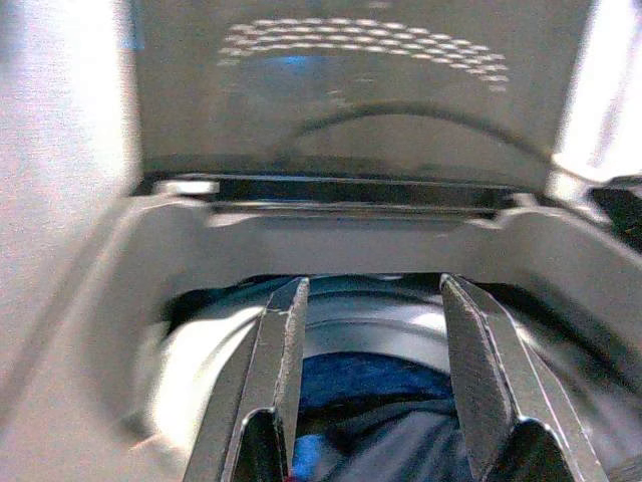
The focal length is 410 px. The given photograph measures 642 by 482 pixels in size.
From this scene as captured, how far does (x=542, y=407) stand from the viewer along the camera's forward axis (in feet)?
0.218

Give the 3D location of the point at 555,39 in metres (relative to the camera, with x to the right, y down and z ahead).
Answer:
(0.223, -0.194, 0.394)

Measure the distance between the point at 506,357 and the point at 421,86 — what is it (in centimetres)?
36.1

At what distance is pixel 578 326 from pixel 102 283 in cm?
43.1

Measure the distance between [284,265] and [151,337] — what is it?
5.42 inches

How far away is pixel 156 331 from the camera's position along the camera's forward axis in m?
0.347

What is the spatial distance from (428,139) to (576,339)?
0.257 m

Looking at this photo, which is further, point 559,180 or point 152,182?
point 559,180

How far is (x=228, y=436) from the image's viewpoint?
64 millimetres

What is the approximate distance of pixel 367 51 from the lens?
1.204 feet

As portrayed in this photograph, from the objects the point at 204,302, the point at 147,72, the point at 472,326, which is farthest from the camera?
the point at 204,302

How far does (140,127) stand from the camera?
35.7 cm

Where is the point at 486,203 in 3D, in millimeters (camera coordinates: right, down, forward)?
(171, -38, 432)

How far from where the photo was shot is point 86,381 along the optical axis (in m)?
0.210

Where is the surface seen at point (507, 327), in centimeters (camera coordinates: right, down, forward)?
(3.7, 1.8, 8.2)

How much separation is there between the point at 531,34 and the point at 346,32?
0.593ft

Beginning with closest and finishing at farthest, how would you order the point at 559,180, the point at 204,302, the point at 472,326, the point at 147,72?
1. the point at 472,326
2. the point at 147,72
3. the point at 204,302
4. the point at 559,180

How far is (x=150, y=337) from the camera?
334 millimetres

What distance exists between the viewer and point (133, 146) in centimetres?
36.1

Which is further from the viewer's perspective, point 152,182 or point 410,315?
point 410,315

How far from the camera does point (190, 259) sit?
1.192 ft

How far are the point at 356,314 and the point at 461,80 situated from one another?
26.5 centimetres

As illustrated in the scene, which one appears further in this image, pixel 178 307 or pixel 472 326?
pixel 178 307
